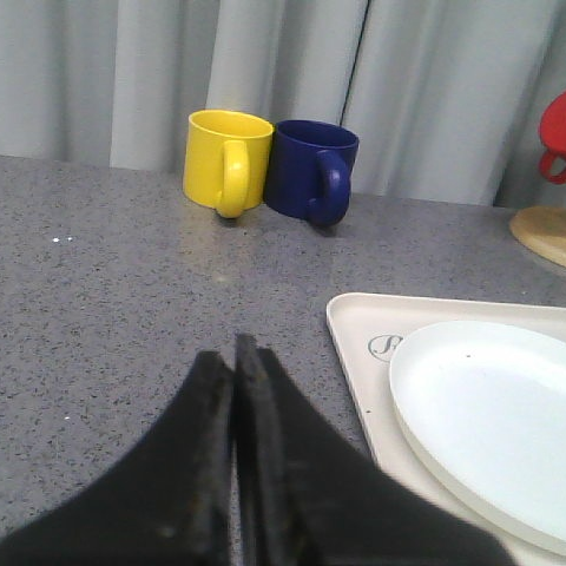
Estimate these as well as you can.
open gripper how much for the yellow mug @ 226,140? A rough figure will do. approximately 8 cm
